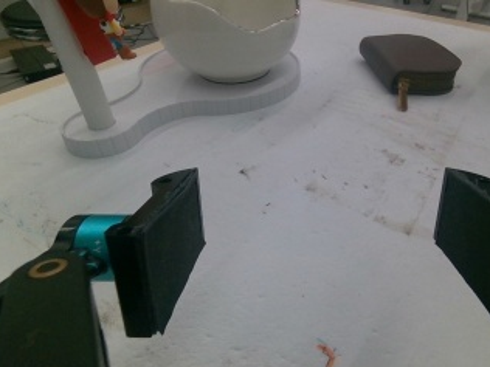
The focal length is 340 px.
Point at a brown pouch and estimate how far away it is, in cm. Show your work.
Pixel: (402, 58)
Edge pixels: (368, 64), (461, 64)
Size in pixels = 461 − 368 = 93 px
Actual size ≈ 9.6 cm
Depth = focal length × actual size ÷ size in pixels = 340 × 9.6 ÷ 93 = 35.1 cm
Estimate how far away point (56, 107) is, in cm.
31.4
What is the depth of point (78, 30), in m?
0.213
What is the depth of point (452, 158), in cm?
26.8
